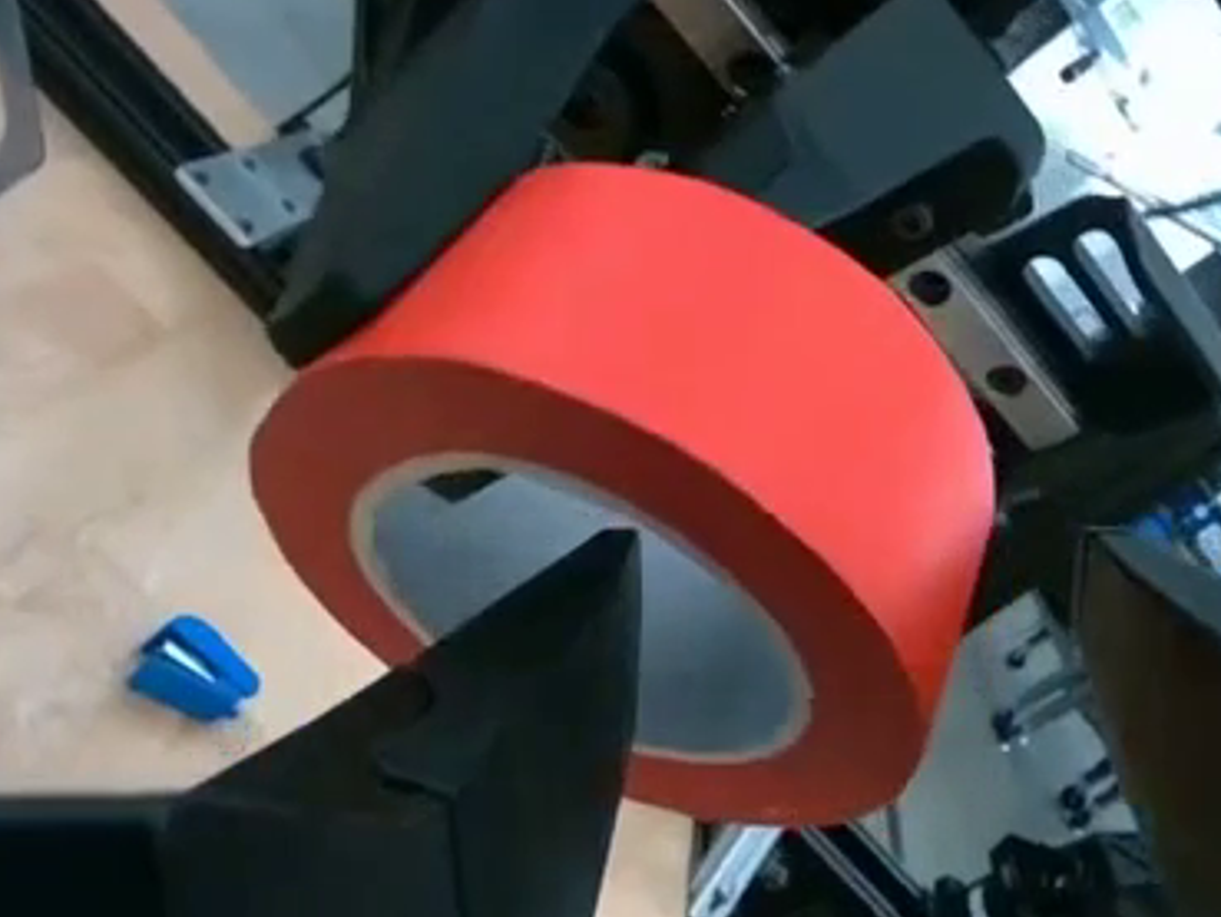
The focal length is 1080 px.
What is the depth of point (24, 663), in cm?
33.1
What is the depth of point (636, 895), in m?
0.52
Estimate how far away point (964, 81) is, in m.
0.13
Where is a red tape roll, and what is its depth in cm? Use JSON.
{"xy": [640, 352], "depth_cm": 7.1}
